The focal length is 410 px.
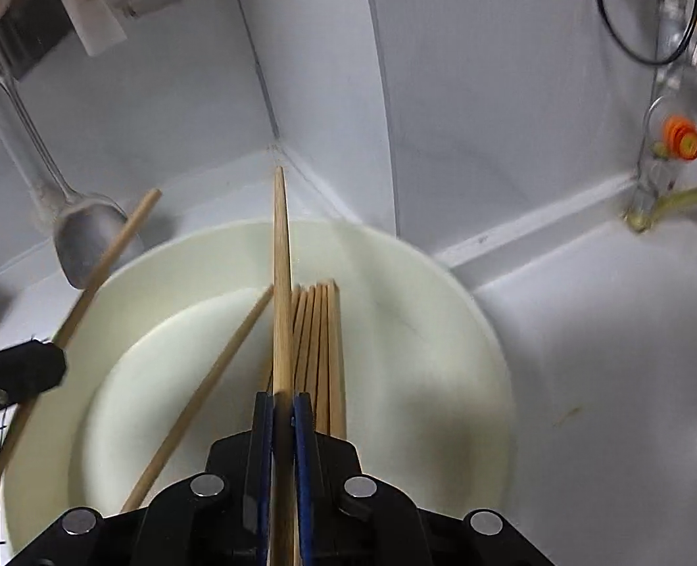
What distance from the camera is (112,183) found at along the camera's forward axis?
1.289ft

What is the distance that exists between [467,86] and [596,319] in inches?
7.96

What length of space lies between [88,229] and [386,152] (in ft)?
0.954

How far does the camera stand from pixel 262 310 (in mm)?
289

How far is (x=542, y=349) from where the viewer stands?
0.270 meters

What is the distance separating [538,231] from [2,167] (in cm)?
53.5

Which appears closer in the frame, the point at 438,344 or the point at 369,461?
the point at 369,461

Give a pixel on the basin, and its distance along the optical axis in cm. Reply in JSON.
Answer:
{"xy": [463, 366], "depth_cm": 21.8}

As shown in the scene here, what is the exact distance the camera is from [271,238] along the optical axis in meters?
0.283

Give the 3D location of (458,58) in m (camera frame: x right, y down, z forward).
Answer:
(0.066, -0.124, 0.196)

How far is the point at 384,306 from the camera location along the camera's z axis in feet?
0.897

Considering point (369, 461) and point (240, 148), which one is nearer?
point (369, 461)

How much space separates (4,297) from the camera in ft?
1.256

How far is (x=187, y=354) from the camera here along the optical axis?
269mm

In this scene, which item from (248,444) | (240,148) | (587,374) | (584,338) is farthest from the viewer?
(240,148)

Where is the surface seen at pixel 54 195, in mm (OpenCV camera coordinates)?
(-319, -106, 356)

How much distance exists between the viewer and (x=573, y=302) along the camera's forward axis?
0.969 feet

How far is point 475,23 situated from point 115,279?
0.942ft
